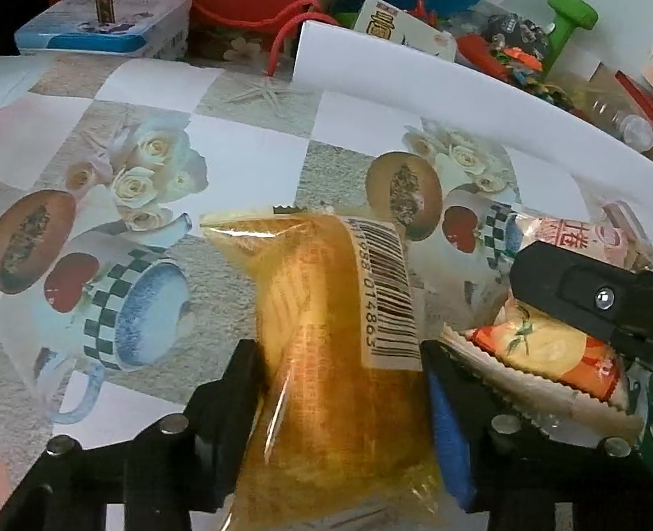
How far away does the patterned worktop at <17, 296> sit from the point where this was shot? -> About 11.7 cm from the camera.
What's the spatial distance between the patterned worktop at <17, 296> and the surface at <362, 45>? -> roughly 23.4 cm
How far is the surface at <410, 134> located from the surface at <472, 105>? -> Somewhere around 6.9 cm.
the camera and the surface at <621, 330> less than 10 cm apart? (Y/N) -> Y
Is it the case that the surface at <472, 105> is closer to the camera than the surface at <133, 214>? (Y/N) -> N
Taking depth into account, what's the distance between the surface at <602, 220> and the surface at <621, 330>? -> About 19.9 cm.
